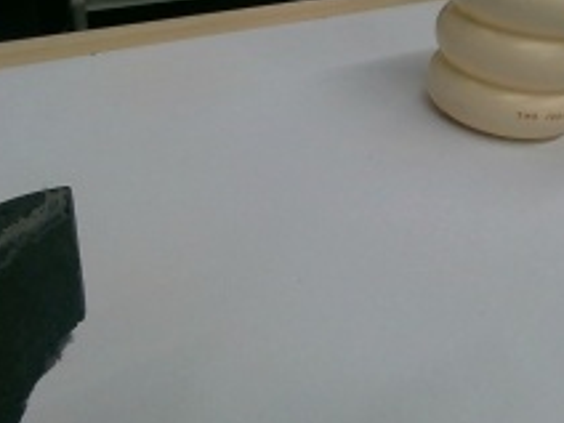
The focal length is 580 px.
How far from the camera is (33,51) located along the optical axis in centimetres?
43.8

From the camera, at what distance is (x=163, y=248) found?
25.2cm

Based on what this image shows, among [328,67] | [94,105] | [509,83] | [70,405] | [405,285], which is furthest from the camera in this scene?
[328,67]

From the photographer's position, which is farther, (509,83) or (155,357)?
(509,83)

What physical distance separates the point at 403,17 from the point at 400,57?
0.314 feet

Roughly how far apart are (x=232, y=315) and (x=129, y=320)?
38 millimetres

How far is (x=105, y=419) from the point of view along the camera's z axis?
189mm

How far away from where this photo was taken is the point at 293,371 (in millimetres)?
207

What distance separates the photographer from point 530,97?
31.9cm

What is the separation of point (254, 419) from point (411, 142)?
198 mm

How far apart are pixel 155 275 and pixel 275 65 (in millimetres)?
217

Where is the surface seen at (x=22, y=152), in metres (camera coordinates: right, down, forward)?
(-0.132, -0.030, 0.301)

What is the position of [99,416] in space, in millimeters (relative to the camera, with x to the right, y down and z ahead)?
(-57, 64, 189)

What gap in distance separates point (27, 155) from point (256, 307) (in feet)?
0.51

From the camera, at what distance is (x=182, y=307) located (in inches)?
8.93

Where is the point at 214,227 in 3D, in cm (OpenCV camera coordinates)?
(-3.0, 0.7, 26.4)

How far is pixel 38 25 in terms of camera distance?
1.40 m

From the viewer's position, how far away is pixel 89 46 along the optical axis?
17.64 inches

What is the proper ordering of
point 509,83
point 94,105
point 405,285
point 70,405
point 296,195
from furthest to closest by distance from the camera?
point 94,105
point 509,83
point 296,195
point 405,285
point 70,405

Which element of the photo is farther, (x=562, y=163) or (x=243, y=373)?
(x=562, y=163)

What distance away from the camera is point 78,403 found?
7.59 inches

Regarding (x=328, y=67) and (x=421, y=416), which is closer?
(x=421, y=416)

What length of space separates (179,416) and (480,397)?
0.10 meters
